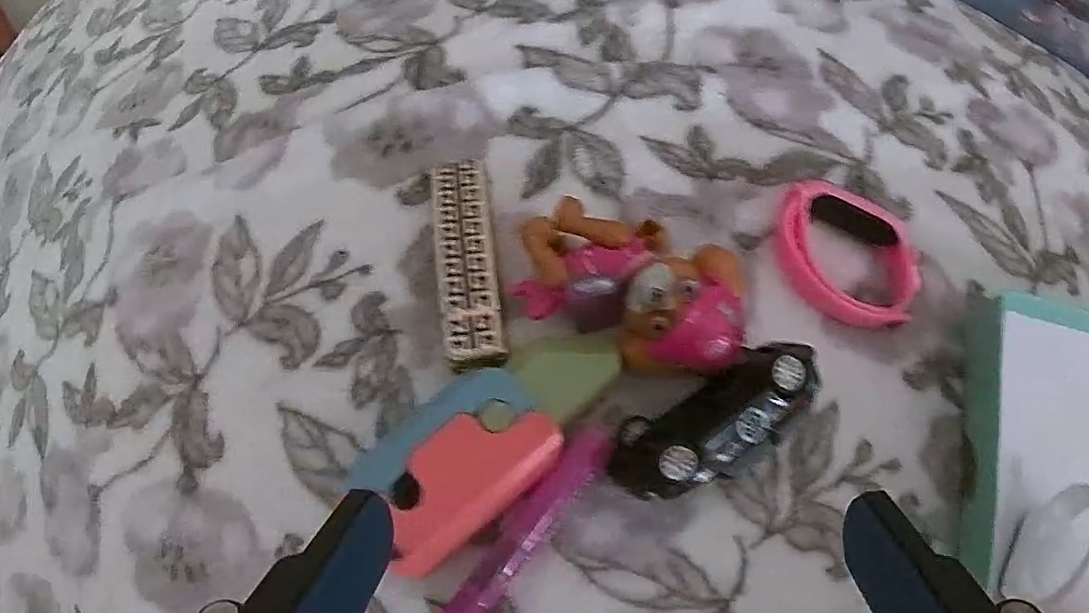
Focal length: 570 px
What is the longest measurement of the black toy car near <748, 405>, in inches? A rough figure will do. ~3 in
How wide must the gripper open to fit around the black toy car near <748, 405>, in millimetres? ~28 mm
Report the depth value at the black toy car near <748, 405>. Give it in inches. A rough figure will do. ~7 in
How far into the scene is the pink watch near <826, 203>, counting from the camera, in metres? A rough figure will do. ~0.21 m
